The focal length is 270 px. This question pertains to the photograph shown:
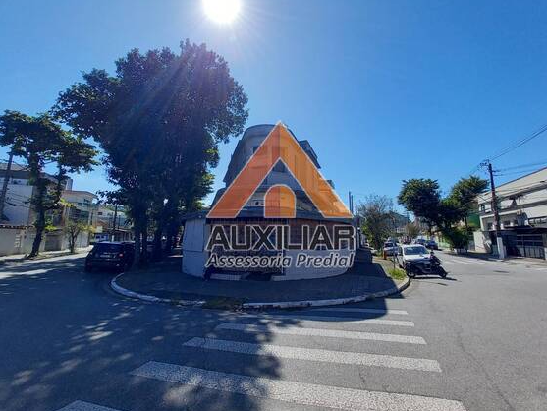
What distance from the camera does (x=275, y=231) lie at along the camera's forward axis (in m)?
12.3

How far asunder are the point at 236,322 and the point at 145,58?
56.6ft

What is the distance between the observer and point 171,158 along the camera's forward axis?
17892 mm

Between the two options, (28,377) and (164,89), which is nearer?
(28,377)

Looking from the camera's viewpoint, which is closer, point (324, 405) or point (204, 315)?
point (324, 405)

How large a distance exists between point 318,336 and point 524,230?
32316 mm

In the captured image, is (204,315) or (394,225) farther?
(394,225)

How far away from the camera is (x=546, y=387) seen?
10.9 feet

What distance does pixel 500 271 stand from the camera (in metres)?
16.6

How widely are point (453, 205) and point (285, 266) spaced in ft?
110

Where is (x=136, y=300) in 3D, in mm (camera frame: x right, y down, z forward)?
(-4384, 3013, 9019)

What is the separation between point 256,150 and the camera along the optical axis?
20300 millimetres

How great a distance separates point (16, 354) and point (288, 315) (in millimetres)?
5214

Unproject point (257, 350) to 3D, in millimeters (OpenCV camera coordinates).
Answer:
(-256, 2390, 4648)

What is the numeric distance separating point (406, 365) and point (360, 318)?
9.03ft

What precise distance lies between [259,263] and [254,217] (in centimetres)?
211

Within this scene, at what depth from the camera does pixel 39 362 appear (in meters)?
4.14

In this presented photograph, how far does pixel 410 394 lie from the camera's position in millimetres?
3252

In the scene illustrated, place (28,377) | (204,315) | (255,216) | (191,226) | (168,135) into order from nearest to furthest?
(28,377) → (204,315) → (255,216) → (191,226) → (168,135)

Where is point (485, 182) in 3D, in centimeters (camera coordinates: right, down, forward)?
(2927, -321, 3695)

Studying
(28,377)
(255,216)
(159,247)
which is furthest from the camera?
(159,247)

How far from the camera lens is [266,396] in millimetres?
3243

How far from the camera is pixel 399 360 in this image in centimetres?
421
